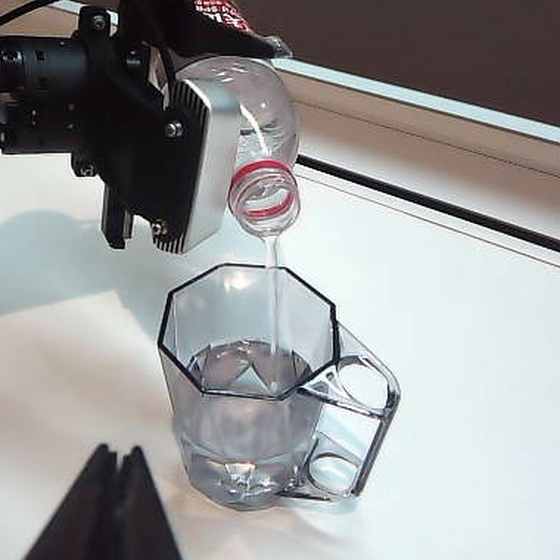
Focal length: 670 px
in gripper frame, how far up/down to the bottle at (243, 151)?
down by 0.044 meters

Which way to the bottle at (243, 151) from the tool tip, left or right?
right

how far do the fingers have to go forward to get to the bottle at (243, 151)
0.194 meters

